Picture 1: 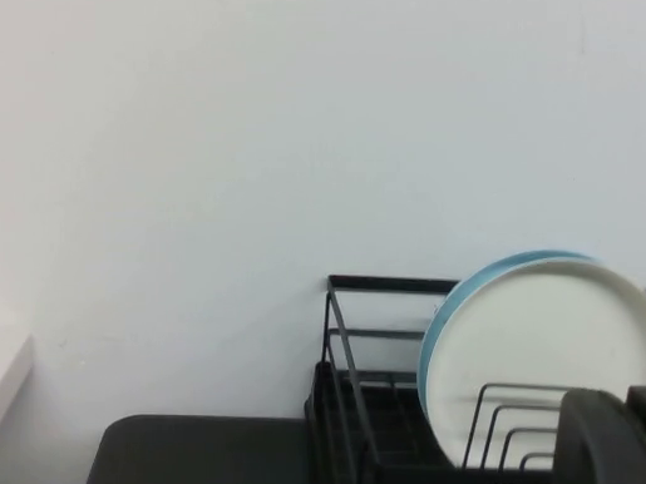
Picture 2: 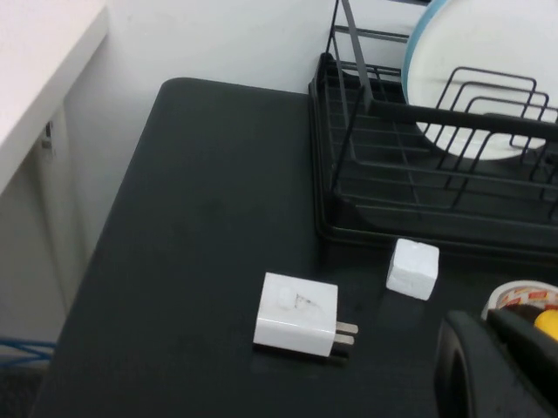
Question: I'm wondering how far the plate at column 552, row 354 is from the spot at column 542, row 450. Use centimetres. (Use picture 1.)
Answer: 8.1

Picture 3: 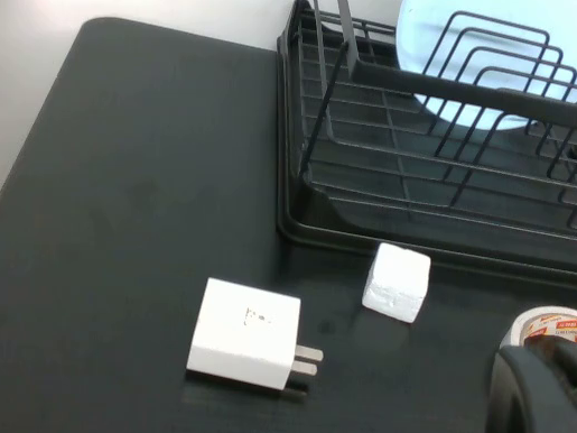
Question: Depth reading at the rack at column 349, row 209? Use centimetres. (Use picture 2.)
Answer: 45.4

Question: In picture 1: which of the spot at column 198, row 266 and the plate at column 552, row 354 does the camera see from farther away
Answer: spot at column 198, row 266

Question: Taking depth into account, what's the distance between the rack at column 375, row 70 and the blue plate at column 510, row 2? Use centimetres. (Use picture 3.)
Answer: 23.2

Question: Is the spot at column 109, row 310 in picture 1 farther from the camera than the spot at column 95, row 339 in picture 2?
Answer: Yes.

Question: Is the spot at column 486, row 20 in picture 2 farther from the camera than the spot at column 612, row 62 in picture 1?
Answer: No.

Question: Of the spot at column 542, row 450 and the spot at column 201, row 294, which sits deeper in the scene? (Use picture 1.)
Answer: spot at column 201, row 294

